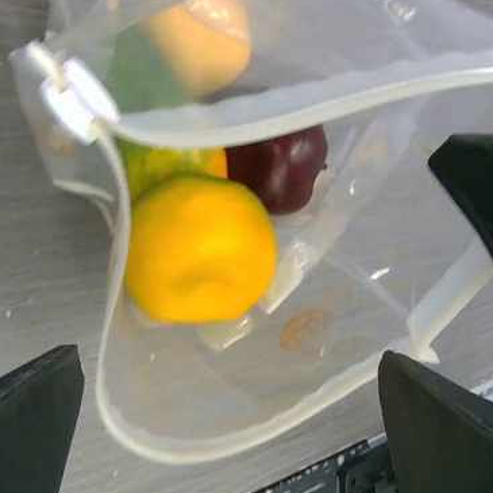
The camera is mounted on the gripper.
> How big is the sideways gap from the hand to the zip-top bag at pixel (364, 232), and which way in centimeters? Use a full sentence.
The off-center distance of the zip-top bag from the gripper centerline is 11.1 centimeters to the right.
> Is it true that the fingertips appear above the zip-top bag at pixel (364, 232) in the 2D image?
No.
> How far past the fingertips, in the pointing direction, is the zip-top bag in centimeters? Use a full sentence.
In the pointing direction, the distance still to close between the jaws and the zip-top bag is 25.5 centimeters.
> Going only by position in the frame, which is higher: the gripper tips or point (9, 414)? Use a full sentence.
In the frame, the gripper tips appear higher than point (9, 414).
